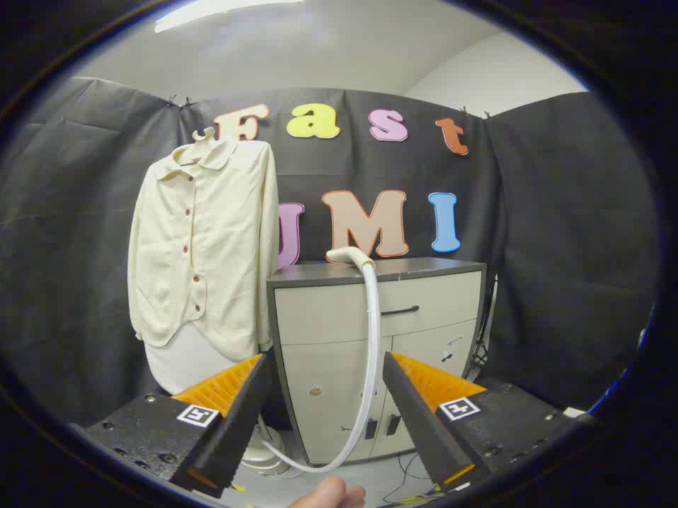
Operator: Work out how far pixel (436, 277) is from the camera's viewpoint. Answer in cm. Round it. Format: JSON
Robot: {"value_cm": 50}
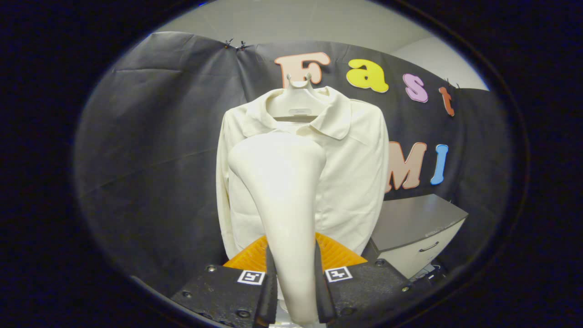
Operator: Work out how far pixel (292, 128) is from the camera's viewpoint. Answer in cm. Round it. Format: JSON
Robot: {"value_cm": 29}
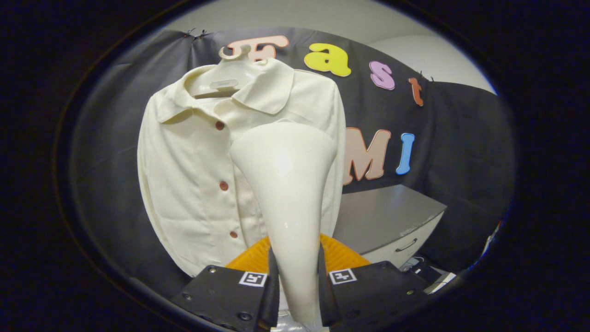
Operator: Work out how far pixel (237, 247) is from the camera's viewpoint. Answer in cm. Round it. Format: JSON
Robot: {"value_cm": 22}
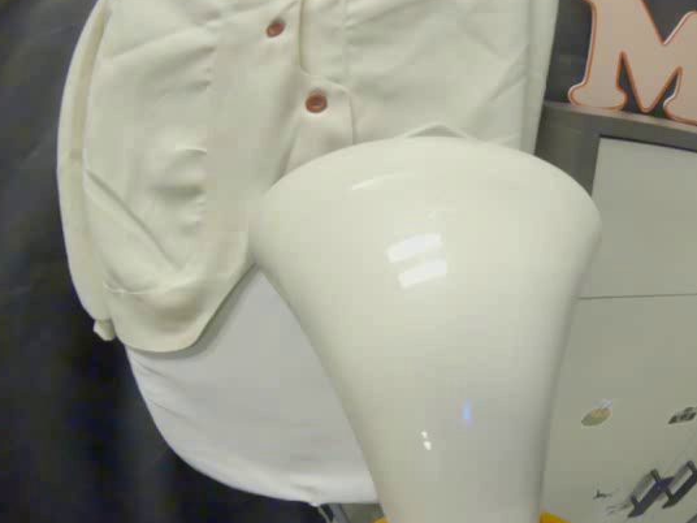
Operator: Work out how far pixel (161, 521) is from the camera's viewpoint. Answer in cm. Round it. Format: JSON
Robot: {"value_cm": 54}
